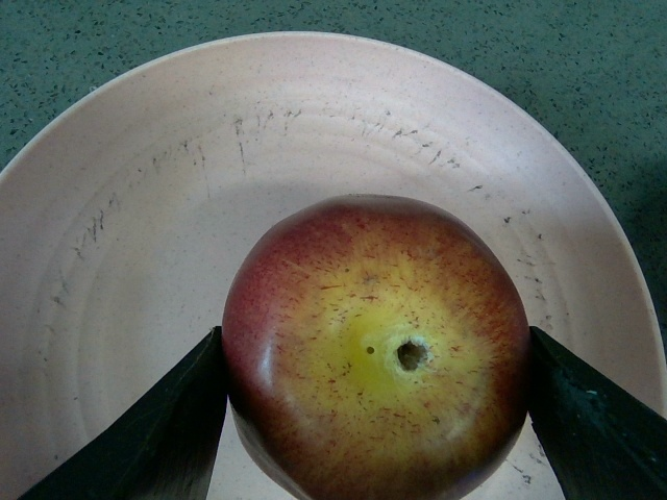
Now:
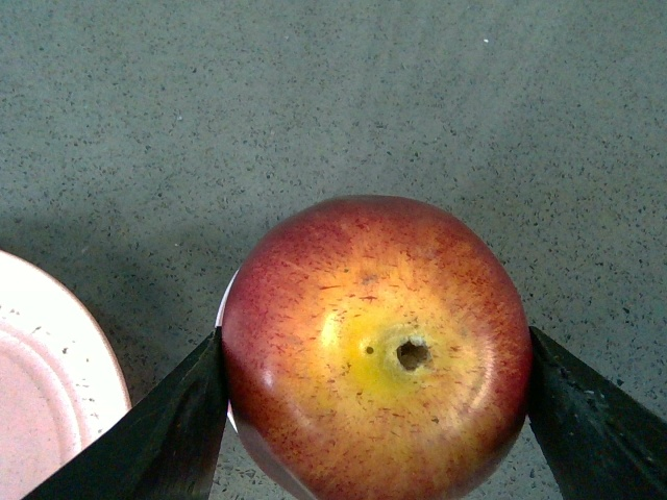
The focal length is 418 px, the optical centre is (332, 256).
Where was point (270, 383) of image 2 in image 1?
moved
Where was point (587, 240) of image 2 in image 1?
out of view
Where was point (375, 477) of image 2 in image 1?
moved
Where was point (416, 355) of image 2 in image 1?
moved
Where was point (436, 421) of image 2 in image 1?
moved
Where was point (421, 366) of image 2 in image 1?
moved
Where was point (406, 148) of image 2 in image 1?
out of view
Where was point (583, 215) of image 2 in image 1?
out of view
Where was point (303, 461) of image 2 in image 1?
moved
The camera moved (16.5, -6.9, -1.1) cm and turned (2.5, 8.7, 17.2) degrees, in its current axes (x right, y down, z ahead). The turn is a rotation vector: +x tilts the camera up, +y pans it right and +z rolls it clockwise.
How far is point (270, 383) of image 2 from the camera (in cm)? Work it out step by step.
Match in image 1: it moved, so can't triangulate
Depth ≈ 8.0 cm
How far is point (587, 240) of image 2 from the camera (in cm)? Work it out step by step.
Match in image 1: out of view, so can't triangulate
Depth ≈ 25.5 cm
